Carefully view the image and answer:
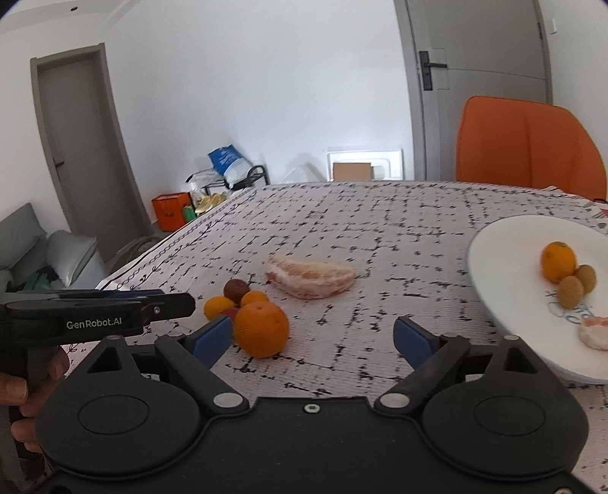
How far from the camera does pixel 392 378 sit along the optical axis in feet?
0.524

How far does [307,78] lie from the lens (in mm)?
1476

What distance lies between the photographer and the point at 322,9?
119.3 centimetres

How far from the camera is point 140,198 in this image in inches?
90.12

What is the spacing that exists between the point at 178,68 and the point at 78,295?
7.327 ft

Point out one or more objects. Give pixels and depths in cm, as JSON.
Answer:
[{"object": "plate", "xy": [505, 243], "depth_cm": 21.3}]

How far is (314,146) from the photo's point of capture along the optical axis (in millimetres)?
1701

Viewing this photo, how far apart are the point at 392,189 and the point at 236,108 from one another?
170.1 centimetres

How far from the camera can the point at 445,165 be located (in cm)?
144.3

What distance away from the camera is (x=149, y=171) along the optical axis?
2.279 metres

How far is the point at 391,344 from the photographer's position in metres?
0.183

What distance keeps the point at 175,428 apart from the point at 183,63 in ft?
7.692

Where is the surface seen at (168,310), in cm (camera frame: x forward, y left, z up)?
(17.2, 9.7, -4.0)

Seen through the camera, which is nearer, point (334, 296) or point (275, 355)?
point (275, 355)

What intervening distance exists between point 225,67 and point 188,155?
0.799m

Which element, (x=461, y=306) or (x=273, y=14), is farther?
(x=273, y=14)

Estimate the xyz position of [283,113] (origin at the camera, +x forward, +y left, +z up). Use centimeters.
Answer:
(164.7, 18.3, 87.6)

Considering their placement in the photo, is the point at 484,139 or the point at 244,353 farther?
the point at 484,139
